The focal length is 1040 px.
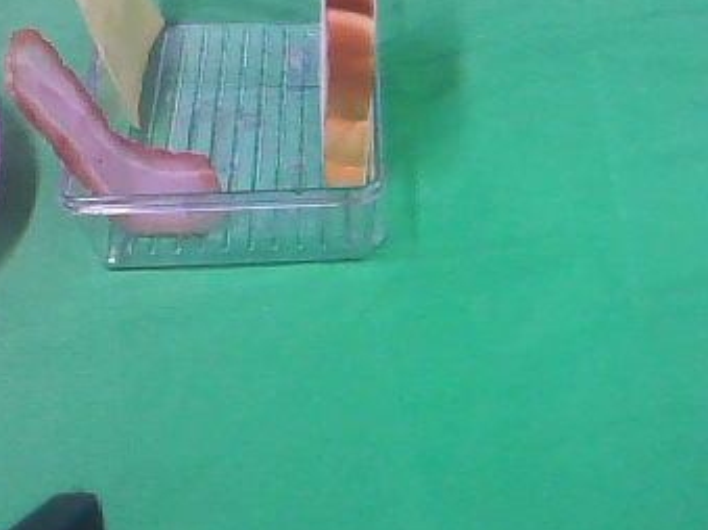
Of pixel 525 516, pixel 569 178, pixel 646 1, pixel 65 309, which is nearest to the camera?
pixel 525 516

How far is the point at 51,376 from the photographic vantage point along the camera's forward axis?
0.43 metres

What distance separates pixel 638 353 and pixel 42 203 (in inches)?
10.84

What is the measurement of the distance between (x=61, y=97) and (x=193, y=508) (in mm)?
176

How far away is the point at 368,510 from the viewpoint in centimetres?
38.0

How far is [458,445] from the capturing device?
0.40 metres

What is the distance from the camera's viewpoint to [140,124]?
523 millimetres

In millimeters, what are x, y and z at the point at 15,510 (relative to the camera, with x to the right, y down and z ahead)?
(-123, 90, 388)

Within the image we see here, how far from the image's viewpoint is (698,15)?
561 mm

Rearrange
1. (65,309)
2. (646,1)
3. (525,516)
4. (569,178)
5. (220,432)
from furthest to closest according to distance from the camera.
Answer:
(646,1)
(569,178)
(65,309)
(220,432)
(525,516)

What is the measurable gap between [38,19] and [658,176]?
0.34 m

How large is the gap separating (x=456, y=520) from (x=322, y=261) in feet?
0.45

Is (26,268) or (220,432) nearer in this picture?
(220,432)

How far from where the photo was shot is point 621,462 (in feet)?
1.27

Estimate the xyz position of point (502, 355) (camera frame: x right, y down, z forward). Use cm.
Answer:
(6.0, 3.7, 42.2)

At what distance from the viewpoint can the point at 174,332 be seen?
0.44 metres

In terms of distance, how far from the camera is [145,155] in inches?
18.27

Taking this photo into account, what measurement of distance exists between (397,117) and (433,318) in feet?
0.41

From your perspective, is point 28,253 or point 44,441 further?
point 28,253

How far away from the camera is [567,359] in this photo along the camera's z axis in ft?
1.37

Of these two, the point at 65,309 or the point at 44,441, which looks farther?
the point at 65,309

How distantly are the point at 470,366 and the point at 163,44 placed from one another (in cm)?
26.0

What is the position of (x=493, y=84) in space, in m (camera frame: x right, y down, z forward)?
(0.071, -0.092, 0.531)
